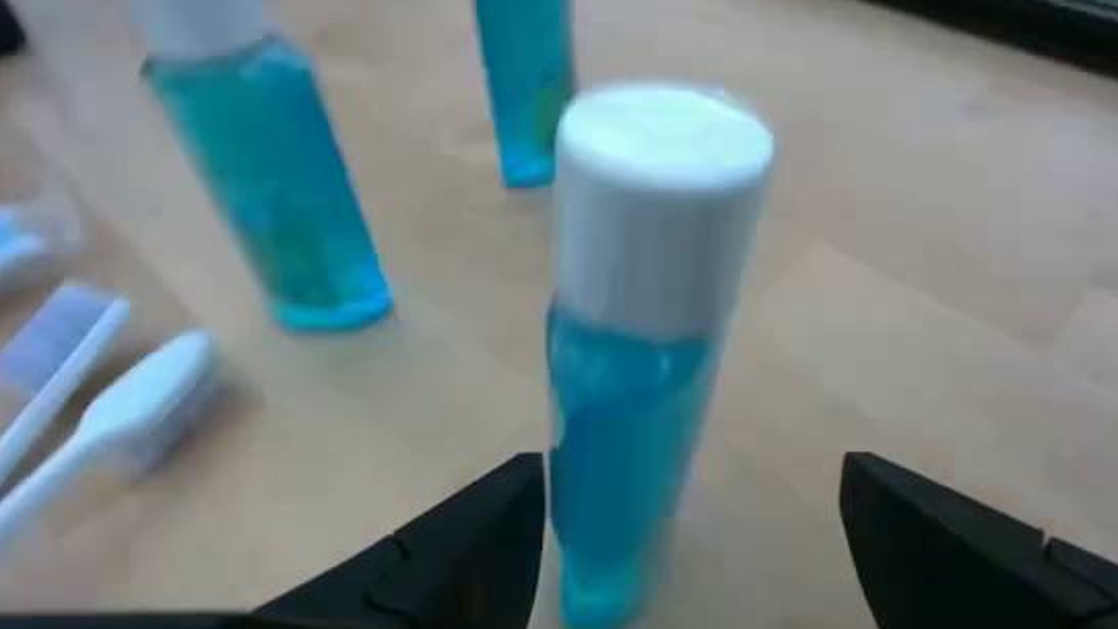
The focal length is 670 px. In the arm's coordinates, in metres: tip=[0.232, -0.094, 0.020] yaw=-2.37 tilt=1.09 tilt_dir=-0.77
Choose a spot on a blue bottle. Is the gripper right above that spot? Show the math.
Blue bottle: pixel (638, 361)
Spot straight below the gripper: (692, 477)
Offset right in the image: about -0.007 m
Offset up in the image: about -0.006 m (measured in the arm's xy plane; from this camera angle, the point appears above the landing spot)
Image right, in the arm's axes = (cos(yaw), sin(yaw)) = (cos(-2.37), sin(-2.37)) = (-0.717, -0.697)
Image up, in the arm's axes = (-sin(yaw), cos(yaw)) = (0.697, -0.717)
Move = offset right * image right + offset up * image up = -0.007 * (-0.717, -0.697) + (-0.006) * (0.697, -0.717) = (0.001, 0.009) m
New position = tip + move = (0.232, -0.094) + (0.001, 0.009) = (0.233, -0.085) m
Length of the move = sqrt(0.001^2 + 0.009^2) = 0.009 m
Lined up (within 0.02 m)? 0.009 < 0.02, so yes
